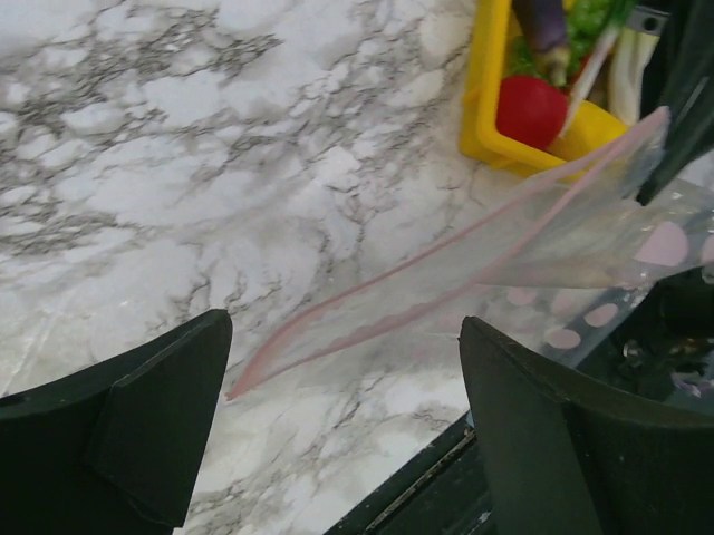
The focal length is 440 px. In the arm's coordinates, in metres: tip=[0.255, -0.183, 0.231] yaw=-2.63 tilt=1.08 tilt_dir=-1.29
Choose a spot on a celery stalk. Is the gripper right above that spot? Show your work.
Celery stalk: at (596, 67)
Going straight down, the gripper lands at: (247, 337)
Gap right in the image ≈ 0.319 m
Gap up in the image ≈ 0.266 m
Image right, in the arm's axes = (cos(yaw), sin(yaw)) = (cos(-2.63), sin(-2.63)) = (-0.872, -0.490)
Image up, in the arm's axes = (-sin(yaw), cos(yaw)) = (0.490, -0.872)
Move = gap right · image right + gap up · image up = 0.319 · (-0.872, -0.490) + 0.266 · (0.490, -0.872) = (-0.148, -0.388) m
New position = tip + move = (0.255, -0.183) + (-0.148, -0.388) = (0.107, -0.571) m
Length of the move = √((-0.148)² + (-0.388)²) = 0.415 m
Lined up (within 0.02 m)? 0.415 ≥ 0.02, so no
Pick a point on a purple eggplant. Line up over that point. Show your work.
Purple eggplant: at (541, 22)
Going straight down, the gripper lands at: (247, 337)
Gap right in the image ≈ 0.248 m
Gap up in the image ≈ 0.292 m
Image right, in the arm's axes = (cos(yaw), sin(yaw)) = (cos(-2.63), sin(-2.63)) = (-0.872, -0.490)
Image up, in the arm's axes = (-sin(yaw), cos(yaw)) = (0.490, -0.872)
Move = gap right · image right + gap up · image up = 0.248 · (-0.872, -0.490) + 0.292 · (0.490, -0.872) = (-0.073, -0.376) m
New position = tip + move = (0.255, -0.183) + (-0.073, -0.376) = (0.182, -0.559) m
Length of the move = √((-0.073)² + (-0.376)²) = 0.383 m
Lined up before the move (within 0.02 m)? 0.383 ≥ 0.02, so no
